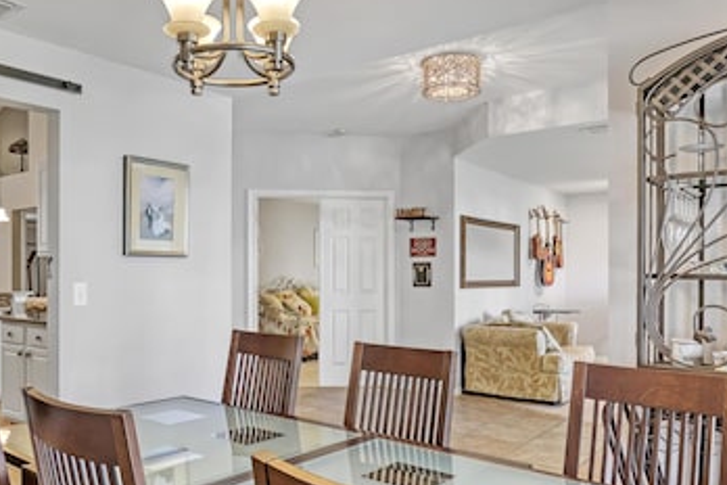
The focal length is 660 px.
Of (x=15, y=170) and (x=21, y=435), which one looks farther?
(x=15, y=170)

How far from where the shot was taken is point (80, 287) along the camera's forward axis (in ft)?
10.9

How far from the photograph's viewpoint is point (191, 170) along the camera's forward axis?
4.02 meters

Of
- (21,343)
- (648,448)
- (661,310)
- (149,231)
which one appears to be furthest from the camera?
(21,343)

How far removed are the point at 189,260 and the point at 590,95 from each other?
3.26 meters

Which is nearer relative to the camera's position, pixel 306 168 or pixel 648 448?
pixel 648 448

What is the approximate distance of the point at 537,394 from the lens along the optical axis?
640 centimetres

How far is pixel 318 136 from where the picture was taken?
6.86 meters

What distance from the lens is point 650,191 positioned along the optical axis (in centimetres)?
298

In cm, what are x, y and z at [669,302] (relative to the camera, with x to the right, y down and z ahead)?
(126, 26, 309)

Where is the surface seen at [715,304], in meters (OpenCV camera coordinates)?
(1.41, 0.26, 3.04)

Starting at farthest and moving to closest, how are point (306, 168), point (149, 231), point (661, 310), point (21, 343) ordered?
point (306, 168) > point (21, 343) > point (149, 231) > point (661, 310)

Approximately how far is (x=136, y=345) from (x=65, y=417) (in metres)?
2.59

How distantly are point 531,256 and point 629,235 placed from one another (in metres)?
5.84

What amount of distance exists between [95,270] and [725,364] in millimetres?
2872

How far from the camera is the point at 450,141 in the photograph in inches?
269

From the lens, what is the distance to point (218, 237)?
4199mm

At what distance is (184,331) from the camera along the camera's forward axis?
3935 millimetres

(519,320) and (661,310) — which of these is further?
(519,320)

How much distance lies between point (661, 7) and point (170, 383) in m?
3.06

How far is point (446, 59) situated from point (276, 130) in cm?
256

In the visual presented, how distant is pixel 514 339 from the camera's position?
257 inches

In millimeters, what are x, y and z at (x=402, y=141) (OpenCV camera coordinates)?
(357, -1047, 7152)
